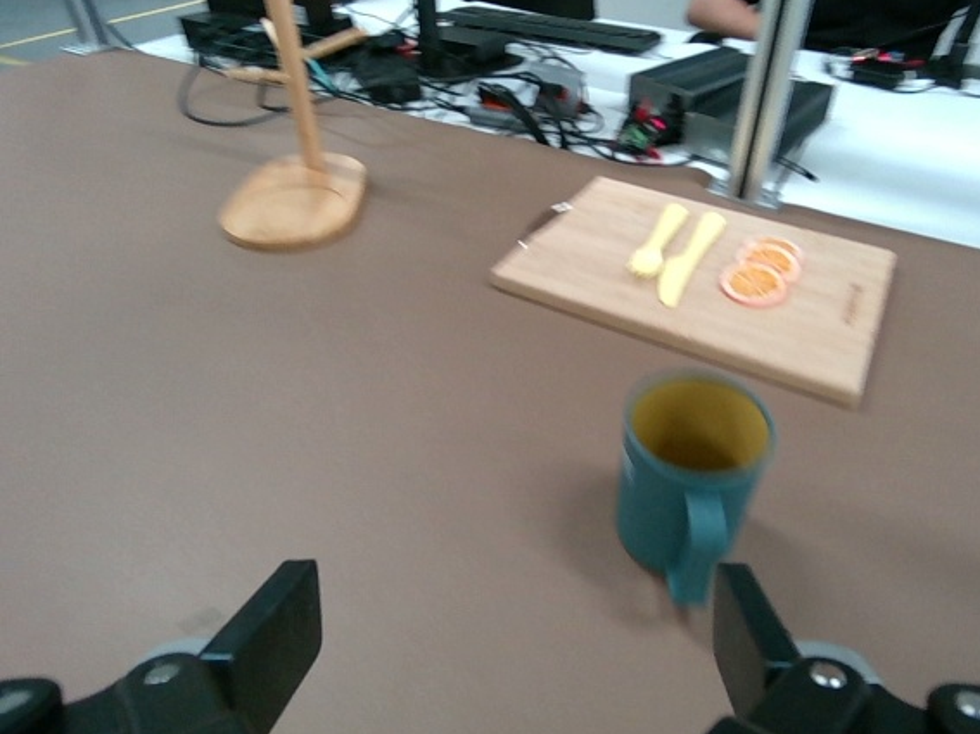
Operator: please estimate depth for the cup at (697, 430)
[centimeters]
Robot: Close to 39.8 cm.
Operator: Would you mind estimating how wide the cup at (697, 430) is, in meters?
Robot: roughly 0.071 m
